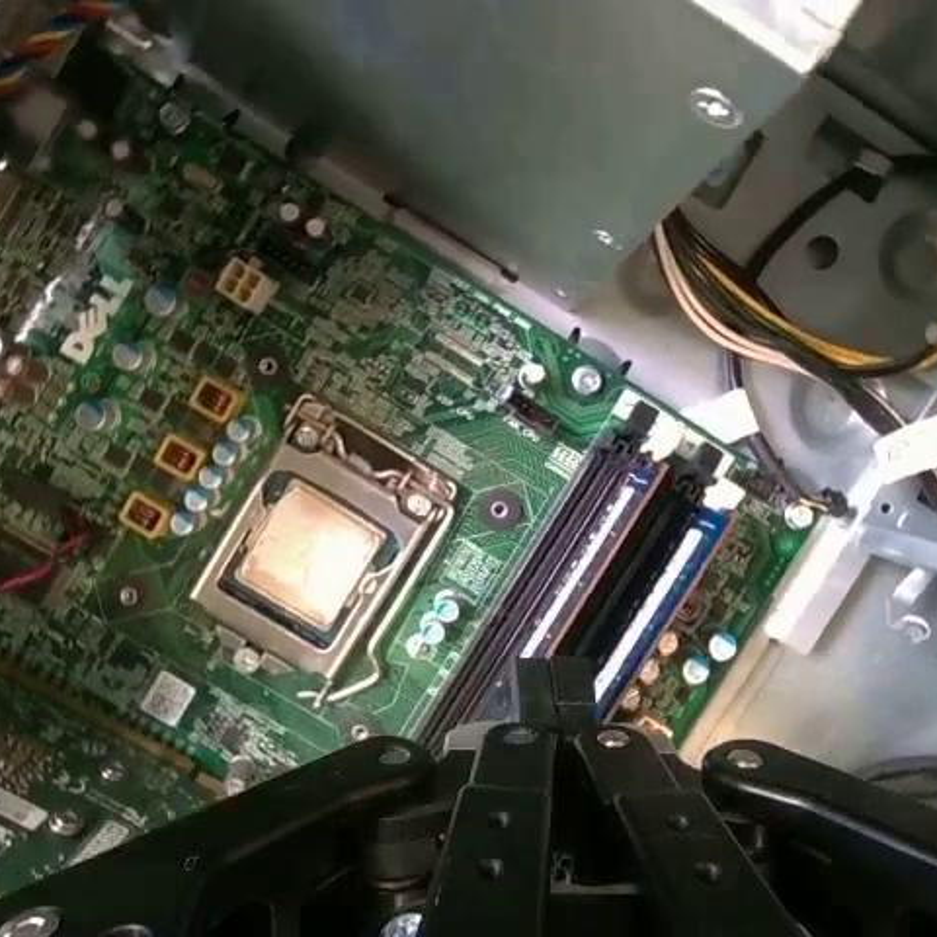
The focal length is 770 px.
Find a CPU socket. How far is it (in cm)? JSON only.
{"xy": [334, 537], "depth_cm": 21.0}
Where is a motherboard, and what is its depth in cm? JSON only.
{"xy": [243, 508], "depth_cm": 21.0}
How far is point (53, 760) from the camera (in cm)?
18.4
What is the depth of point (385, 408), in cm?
21.4
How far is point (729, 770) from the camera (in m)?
0.110
